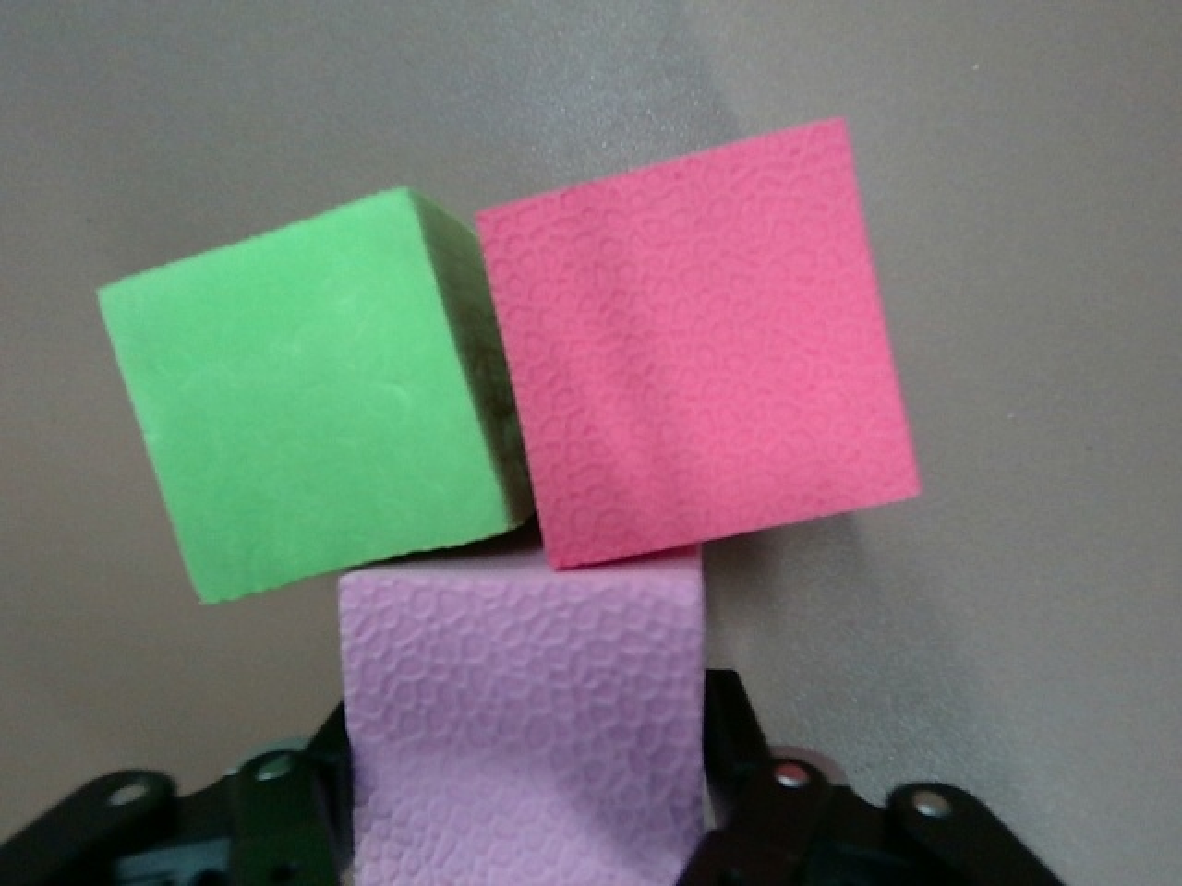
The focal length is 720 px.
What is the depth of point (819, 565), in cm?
17.0
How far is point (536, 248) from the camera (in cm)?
11.6
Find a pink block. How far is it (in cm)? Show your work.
Pixel: (691, 312)
Edges: (660, 165), (737, 532)
Apparent span = √((737 - 660)² + (532 - 165)²) = 375 px
Actual span ≈ 5.9 cm
Depth = focal length × actual span / apparent span = 720 × 5.9 / 375 = 11.3 cm
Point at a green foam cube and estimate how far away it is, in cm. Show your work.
Pixel: (314, 364)
Edges: (274, 231), (383, 558)
Apparent span = √((383 - 274)² + (558 - 231)²) = 345 px
Actual span ≈ 5.8 cm
Depth = focal length × actual span / apparent span = 720 × 5.8 / 345 = 12.1 cm
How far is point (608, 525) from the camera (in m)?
0.12
